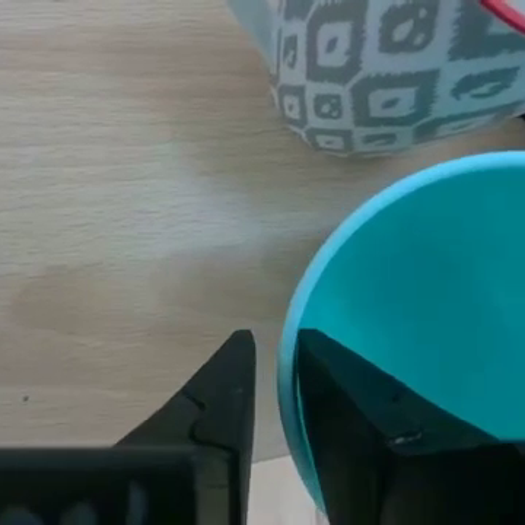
- If a spotlight sweeping sideways lit the white mug at (403,73) first and then the turquoise mug at (490,292), which way was it moving, left or right?
= right
- Passing an item from the spot of the turquoise mug at (490,292) to the spot of the white mug at (403,73), which image direction does it move: left or right?
= left
